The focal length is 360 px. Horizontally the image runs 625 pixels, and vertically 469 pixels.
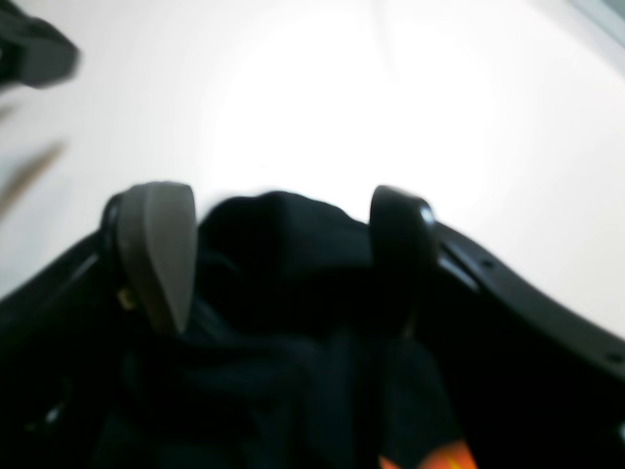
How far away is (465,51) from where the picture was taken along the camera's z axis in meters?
0.398

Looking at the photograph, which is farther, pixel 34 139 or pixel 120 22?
pixel 120 22

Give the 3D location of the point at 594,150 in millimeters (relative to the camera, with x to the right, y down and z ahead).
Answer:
(269, -80, 365)

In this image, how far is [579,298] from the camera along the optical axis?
289mm

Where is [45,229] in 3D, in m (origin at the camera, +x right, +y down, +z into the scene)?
(-0.187, -0.003, 0.234)

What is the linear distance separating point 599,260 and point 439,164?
14.8 centimetres

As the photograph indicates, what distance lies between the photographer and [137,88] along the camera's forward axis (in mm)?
300

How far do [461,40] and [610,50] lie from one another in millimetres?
191

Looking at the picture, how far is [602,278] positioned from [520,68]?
9.28 inches

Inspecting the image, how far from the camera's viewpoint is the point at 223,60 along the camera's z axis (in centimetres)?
33.2

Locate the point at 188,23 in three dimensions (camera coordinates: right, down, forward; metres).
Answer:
(-0.124, -0.209, 0.344)

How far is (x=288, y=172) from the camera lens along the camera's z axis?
0.292 meters

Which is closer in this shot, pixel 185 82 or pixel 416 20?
pixel 185 82

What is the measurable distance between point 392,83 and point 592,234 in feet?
0.715

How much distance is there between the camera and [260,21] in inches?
14.27

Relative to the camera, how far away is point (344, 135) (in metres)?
0.318

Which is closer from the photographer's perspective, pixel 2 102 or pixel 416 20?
pixel 2 102

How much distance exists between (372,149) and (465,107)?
0.380 feet

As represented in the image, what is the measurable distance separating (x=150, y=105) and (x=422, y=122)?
0.244 m

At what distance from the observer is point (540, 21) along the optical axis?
0.447m

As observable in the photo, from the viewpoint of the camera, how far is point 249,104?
314 millimetres
